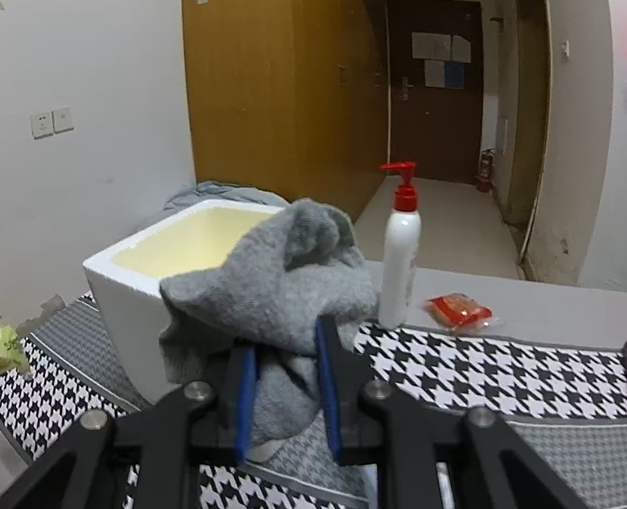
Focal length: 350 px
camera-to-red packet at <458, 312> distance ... 40.7cm
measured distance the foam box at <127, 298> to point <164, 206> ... 143.8cm
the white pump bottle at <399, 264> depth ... 37.8cm
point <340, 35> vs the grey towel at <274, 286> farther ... Point <340, 35>
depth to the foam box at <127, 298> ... 22.2cm
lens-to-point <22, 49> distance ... 66.5cm
